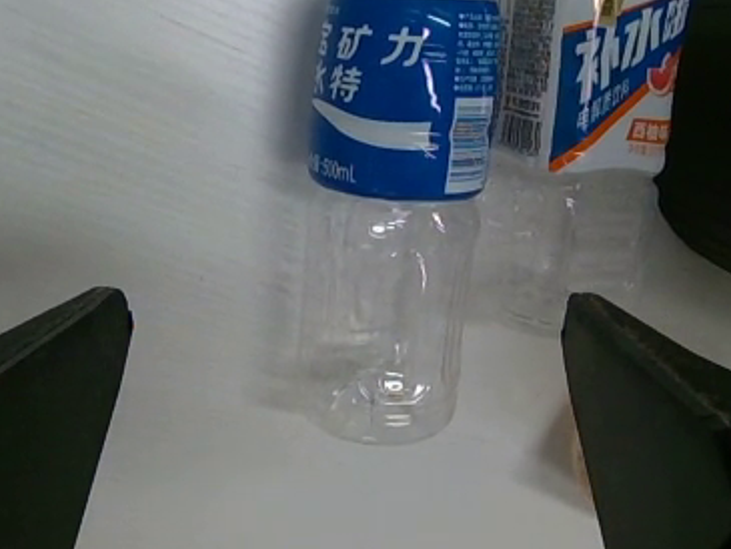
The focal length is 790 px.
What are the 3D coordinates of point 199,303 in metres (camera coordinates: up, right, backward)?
(-0.011, -0.066, -0.315)

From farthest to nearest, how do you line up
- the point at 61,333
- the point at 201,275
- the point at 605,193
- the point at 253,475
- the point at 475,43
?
1. the point at 253,475
2. the point at 201,275
3. the point at 605,193
4. the point at 475,43
5. the point at 61,333

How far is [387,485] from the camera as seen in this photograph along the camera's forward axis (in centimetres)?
38.0

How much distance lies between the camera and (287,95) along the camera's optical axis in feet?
0.977

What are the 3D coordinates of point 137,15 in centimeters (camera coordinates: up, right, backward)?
(9.1, -8.0, -26.9)

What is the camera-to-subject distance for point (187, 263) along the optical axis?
0.307 m

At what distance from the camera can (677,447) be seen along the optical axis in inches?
3.74

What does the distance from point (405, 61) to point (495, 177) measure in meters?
0.108

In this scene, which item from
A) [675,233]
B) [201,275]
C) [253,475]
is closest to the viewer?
[201,275]

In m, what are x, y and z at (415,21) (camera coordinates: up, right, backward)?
(0.080, 0.016, -0.244)

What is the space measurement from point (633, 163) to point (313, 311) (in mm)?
141

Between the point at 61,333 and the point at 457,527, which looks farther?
the point at 457,527

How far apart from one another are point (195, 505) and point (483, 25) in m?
0.233

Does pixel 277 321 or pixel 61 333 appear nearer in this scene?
pixel 61 333

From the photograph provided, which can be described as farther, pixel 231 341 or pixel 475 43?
pixel 231 341

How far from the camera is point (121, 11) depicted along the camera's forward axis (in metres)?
0.267

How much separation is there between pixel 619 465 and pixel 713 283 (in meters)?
0.329

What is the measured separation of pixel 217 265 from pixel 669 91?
184 mm

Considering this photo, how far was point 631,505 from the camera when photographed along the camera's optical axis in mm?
113

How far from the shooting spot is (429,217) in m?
0.333

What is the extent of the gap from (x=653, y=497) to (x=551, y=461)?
12.69 inches

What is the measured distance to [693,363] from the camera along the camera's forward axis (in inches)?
4.11

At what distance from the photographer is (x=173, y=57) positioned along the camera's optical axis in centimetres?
27.8
